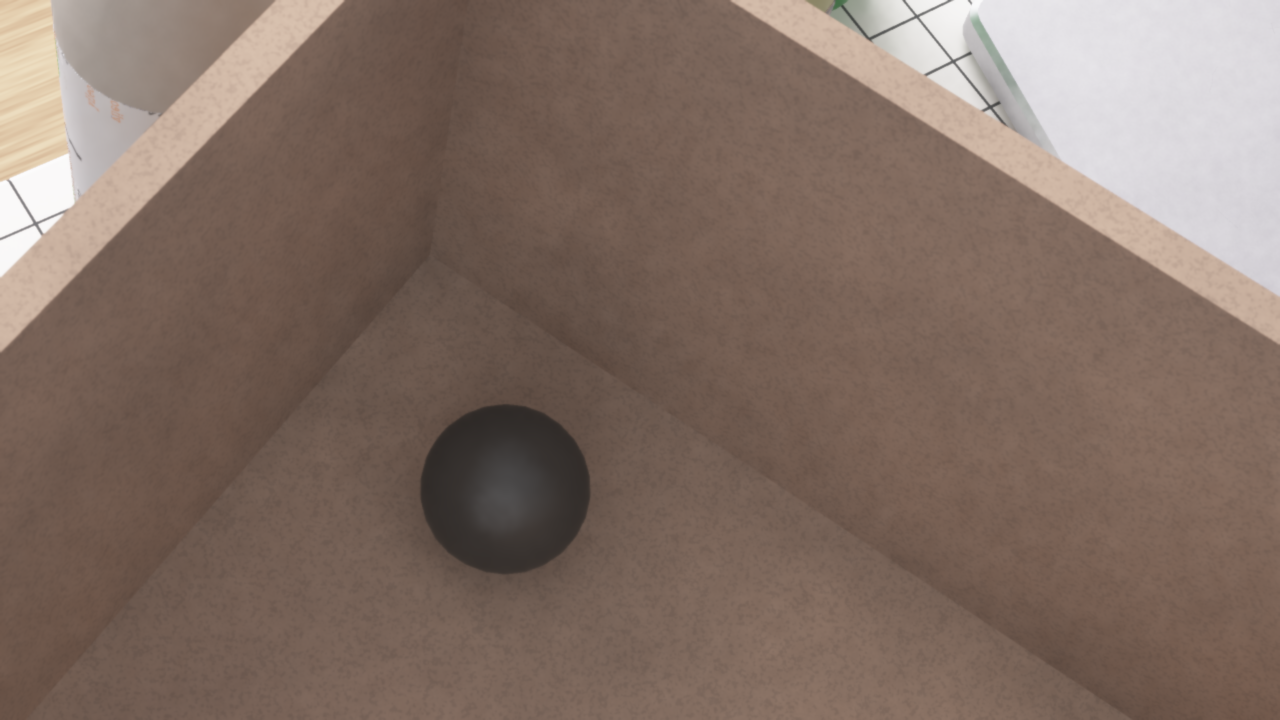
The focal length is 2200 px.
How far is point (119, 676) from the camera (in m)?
0.539
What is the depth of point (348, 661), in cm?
55.0
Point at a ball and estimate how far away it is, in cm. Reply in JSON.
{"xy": [505, 489], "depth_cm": 53.5}
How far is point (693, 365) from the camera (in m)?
0.572
